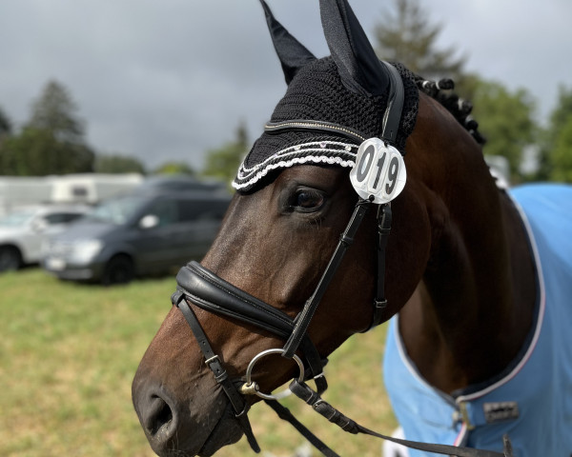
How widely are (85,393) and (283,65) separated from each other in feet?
12.5

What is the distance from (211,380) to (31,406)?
3671mm

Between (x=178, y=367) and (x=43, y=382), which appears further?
(x=43, y=382)

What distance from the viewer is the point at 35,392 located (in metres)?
4.24

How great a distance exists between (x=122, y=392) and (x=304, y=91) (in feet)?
12.7

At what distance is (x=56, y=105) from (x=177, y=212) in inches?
2292

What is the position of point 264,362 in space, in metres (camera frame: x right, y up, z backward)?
(-0.06, -0.36, -1.21)

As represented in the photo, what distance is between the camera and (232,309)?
3.83ft

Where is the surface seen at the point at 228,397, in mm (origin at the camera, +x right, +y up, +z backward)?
(-151, -444, -1184)

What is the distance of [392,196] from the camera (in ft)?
3.98

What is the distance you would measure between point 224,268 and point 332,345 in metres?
0.38

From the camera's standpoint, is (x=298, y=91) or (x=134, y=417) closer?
(x=298, y=91)

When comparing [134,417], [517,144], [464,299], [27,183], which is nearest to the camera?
[464,299]

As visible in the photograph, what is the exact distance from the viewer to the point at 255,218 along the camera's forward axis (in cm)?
121

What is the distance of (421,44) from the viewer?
30062 mm

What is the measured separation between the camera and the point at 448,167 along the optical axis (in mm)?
1474

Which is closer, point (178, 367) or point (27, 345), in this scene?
point (178, 367)

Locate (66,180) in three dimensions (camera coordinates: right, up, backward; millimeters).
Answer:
(-10659, 2335, -21875)

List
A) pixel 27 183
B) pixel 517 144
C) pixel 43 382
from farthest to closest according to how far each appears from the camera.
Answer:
pixel 517 144 → pixel 27 183 → pixel 43 382

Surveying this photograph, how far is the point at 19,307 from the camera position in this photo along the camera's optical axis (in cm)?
723

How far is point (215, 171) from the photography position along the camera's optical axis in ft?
248

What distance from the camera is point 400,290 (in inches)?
51.4

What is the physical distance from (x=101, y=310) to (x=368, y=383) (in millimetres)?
4573
